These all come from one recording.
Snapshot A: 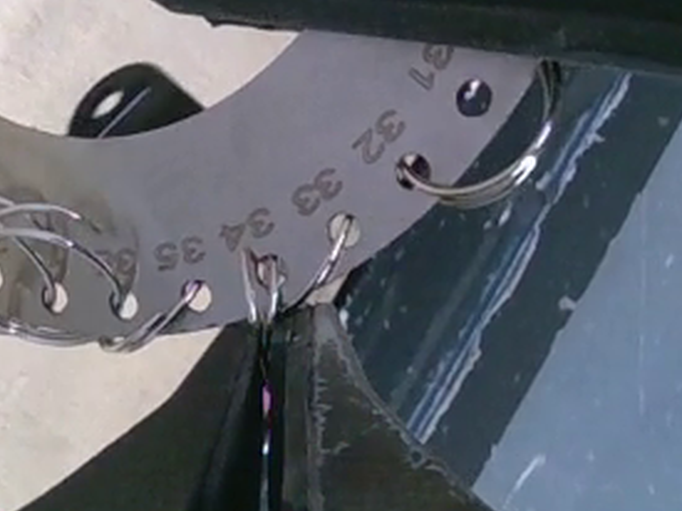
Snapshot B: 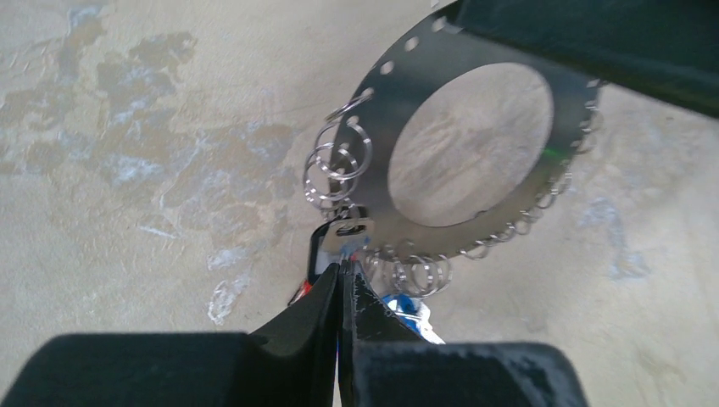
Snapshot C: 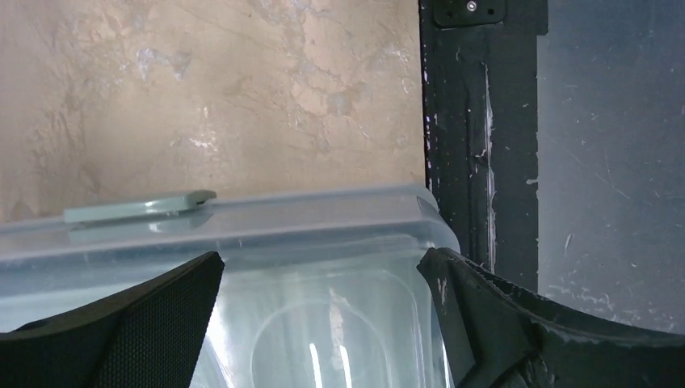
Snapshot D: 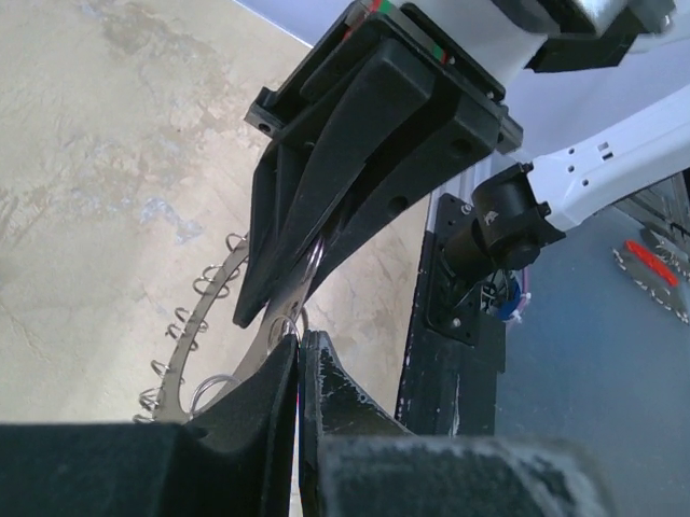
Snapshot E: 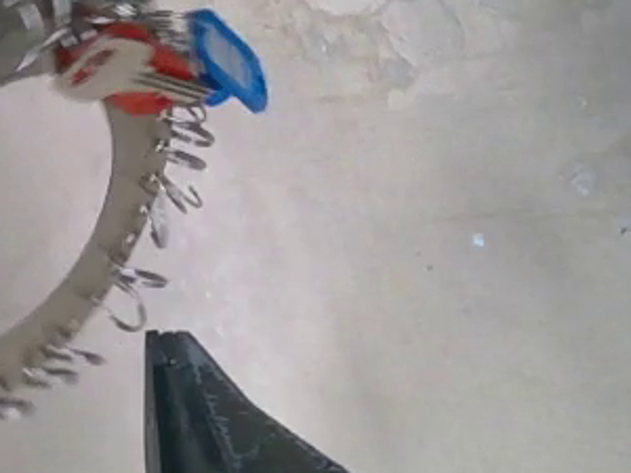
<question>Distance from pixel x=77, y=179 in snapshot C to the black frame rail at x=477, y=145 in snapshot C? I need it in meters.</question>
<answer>0.423 m</answer>
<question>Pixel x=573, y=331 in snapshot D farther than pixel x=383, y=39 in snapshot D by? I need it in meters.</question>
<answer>0.467 m</answer>
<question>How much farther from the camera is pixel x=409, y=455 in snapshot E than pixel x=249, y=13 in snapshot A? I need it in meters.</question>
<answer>0.249 m</answer>
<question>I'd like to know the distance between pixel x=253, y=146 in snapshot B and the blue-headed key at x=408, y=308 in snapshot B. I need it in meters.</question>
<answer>0.128 m</answer>
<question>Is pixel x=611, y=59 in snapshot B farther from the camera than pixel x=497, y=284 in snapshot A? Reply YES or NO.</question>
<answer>NO</answer>
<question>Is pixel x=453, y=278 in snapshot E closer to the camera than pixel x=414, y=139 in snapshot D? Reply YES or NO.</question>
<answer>NO</answer>
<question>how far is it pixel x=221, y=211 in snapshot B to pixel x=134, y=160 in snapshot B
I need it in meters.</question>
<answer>0.056 m</answer>
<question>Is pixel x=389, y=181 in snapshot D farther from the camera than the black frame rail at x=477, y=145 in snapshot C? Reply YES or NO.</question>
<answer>NO</answer>
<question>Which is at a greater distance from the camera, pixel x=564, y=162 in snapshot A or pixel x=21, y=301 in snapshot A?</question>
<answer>pixel x=564, y=162 in snapshot A</answer>
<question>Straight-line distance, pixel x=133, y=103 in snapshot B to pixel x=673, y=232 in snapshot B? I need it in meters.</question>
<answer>0.351 m</answer>
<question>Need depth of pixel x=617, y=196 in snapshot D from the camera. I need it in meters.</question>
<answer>0.411 m</answer>
